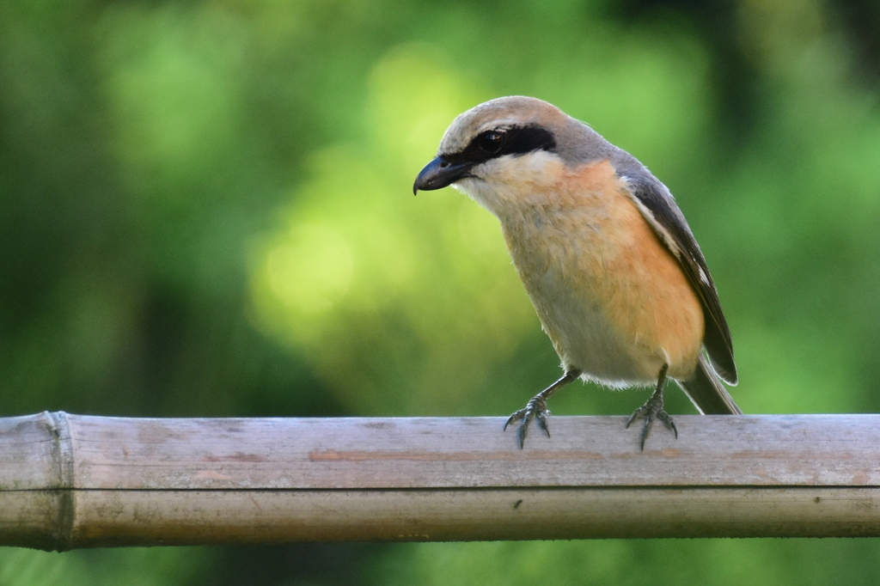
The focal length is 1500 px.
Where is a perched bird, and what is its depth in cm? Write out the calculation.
Location: (592, 254)
Edge pixels: (481, 104), (713, 412)
Apparent span = sqrt((713 - 481)**2 + (412 - 104)**2) = 386 px
Actual span ~ 11.2 cm
Distance from the camera = focal length * actual span / apparent span = 1500 * 11.2 / 386 = 43.5 cm
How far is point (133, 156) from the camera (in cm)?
47.4
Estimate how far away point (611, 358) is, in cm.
45.0
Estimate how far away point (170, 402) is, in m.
0.478
